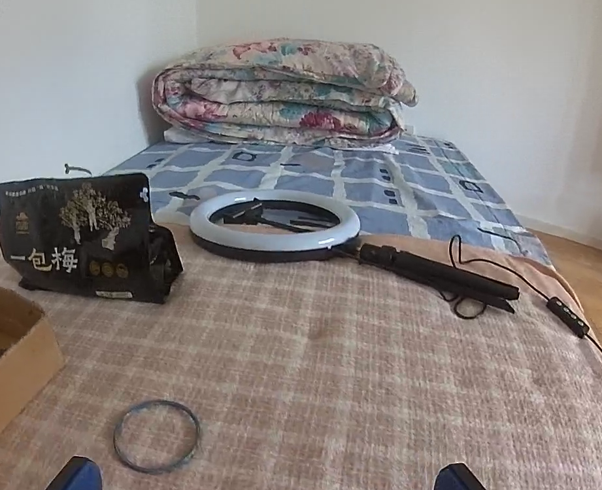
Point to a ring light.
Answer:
(274, 229)

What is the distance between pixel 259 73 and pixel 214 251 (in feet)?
2.402

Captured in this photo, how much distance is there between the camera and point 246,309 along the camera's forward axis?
0.417m

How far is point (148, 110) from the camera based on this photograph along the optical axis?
3.801 ft

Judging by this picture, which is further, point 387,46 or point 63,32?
point 387,46

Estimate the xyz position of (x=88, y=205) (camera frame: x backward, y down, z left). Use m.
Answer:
(-0.388, -0.052, 0.222)

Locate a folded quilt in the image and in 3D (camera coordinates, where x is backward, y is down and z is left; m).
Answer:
[284,95], at (-1.101, -0.433, 0.040)

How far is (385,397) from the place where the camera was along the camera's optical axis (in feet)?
1.040

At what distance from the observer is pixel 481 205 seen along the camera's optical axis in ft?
2.797

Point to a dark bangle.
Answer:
(116,437)

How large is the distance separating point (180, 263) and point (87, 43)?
0.733 meters

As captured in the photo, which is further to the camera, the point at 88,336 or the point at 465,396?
the point at 88,336

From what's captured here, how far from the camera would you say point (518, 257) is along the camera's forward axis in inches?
23.19

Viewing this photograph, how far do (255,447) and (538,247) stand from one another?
2.129 feet

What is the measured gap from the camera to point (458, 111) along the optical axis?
58.13 inches

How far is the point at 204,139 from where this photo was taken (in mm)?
1161

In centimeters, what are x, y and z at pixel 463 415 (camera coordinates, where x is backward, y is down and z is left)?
(-30.1, 13.7, -14.2)

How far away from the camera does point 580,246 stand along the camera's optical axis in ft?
5.095

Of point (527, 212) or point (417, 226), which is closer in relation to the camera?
point (417, 226)

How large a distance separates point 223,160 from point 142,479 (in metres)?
0.852
